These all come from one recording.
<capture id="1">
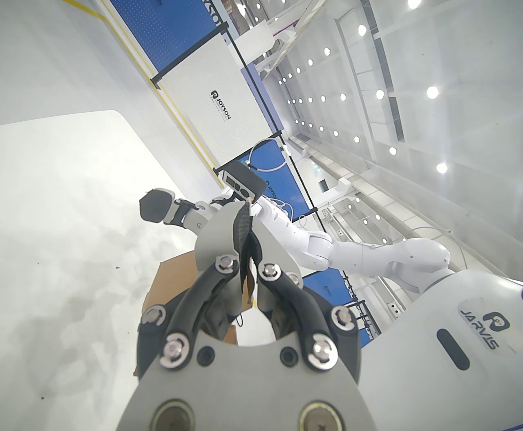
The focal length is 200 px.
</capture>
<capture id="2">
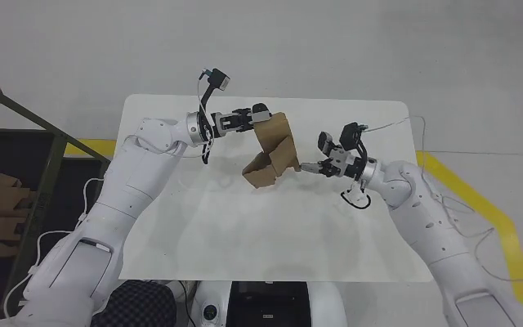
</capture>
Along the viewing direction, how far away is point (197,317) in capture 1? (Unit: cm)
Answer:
7 centimeters
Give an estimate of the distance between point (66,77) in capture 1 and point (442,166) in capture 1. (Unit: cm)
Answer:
566 centimeters
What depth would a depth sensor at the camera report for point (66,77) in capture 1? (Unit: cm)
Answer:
116 centimeters
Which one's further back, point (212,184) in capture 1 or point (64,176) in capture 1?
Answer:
Point (212,184) in capture 1
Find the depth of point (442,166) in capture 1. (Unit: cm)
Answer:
368 centimeters
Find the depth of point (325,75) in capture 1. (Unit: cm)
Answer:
531 centimeters
